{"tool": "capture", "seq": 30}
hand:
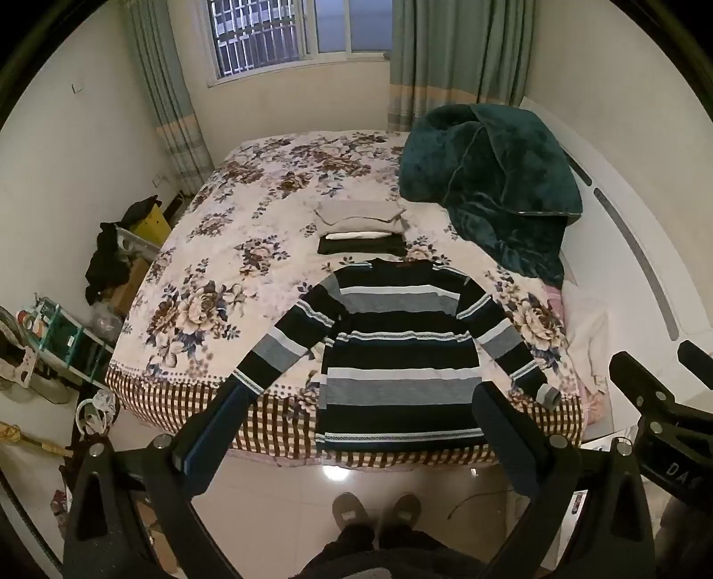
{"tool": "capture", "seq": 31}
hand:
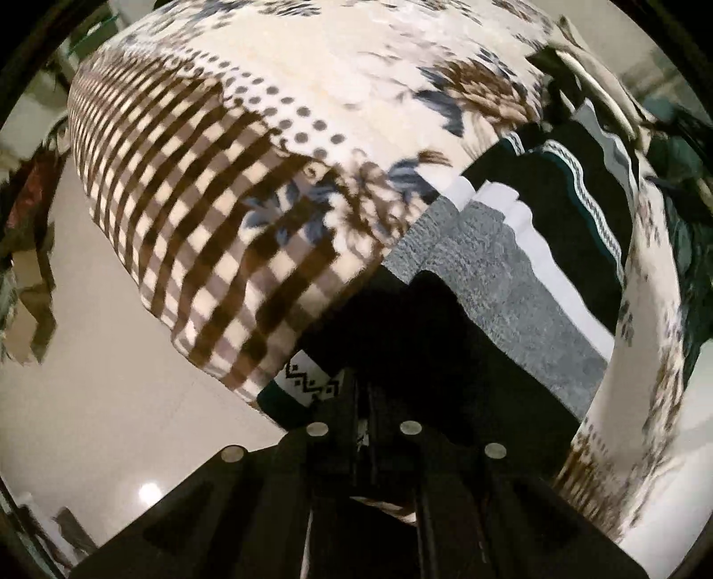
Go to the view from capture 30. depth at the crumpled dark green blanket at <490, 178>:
38.1 inches
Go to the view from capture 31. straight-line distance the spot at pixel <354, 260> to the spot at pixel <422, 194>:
2.4 inches
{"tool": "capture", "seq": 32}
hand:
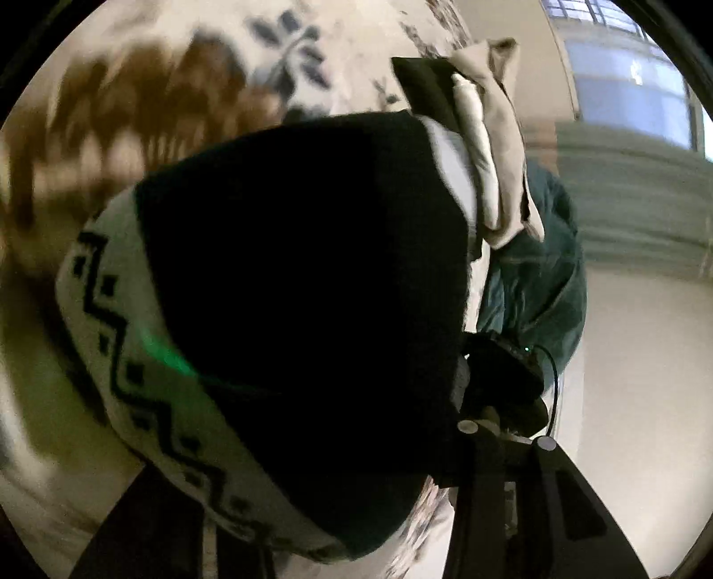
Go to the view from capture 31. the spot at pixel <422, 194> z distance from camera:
6.0 inches
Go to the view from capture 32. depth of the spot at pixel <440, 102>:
7.2 inches
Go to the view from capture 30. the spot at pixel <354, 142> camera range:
55.0 inches
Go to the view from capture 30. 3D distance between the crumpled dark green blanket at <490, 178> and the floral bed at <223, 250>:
44.7 inches
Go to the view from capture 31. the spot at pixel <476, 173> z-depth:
6.3 inches
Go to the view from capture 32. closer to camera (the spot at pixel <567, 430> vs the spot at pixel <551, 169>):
the spot at pixel <567, 430>
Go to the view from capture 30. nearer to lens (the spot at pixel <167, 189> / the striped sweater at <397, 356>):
the striped sweater at <397, 356>
